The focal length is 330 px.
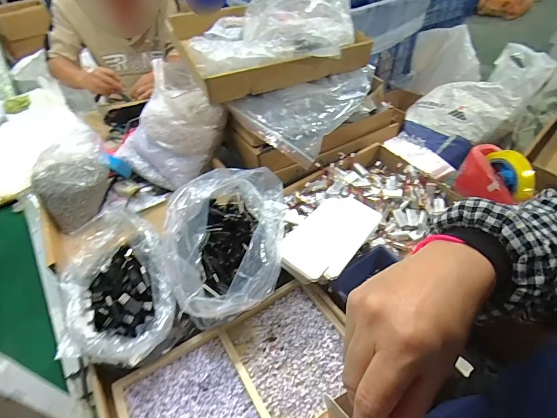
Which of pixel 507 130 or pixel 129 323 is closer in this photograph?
pixel 129 323

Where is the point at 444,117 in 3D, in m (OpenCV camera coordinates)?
(0.686, -0.377, 1.359)

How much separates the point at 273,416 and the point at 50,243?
499mm

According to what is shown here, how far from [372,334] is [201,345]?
0.389 meters

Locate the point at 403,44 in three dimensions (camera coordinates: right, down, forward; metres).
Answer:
(0.655, -0.859, 1.719)

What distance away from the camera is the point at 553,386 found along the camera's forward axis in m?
0.210

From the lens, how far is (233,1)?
1638 millimetres

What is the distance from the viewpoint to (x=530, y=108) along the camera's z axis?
1276 mm

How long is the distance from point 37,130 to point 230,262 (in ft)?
2.946

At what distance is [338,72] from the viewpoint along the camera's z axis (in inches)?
29.11

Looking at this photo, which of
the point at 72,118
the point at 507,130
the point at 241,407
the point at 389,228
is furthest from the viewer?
the point at 507,130

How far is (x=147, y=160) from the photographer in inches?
29.47

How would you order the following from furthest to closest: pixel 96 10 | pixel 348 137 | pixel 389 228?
pixel 96 10
pixel 348 137
pixel 389 228

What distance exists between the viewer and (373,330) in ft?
0.613

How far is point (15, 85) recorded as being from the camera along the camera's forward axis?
1.473 metres

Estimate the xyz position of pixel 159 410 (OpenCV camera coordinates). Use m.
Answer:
(-0.156, 0.265, 0.433)

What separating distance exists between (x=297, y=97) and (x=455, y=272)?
56.6cm

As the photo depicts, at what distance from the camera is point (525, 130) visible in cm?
132.2

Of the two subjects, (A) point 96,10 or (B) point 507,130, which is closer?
(A) point 96,10

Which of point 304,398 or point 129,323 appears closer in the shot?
point 304,398

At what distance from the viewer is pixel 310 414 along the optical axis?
0.437m

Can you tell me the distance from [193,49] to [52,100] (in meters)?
0.793

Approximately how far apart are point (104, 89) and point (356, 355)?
1.140m
